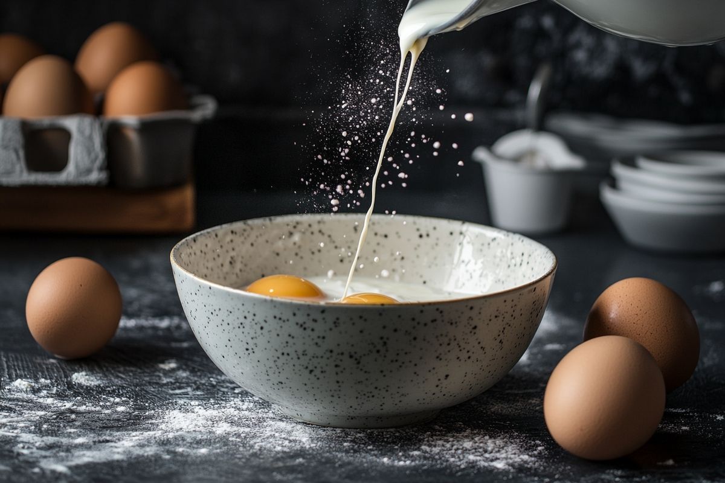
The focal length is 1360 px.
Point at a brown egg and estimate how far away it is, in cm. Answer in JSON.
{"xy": [605, 399], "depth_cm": 52.7}
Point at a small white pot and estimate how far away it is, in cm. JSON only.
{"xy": [529, 181], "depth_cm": 93.6}
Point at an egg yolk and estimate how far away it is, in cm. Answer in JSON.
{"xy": [286, 287], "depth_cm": 61.2}
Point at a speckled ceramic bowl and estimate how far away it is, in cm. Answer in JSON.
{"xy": [362, 336], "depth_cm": 52.3}
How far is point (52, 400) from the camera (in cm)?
59.9
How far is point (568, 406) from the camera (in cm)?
53.4
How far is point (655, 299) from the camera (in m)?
0.602
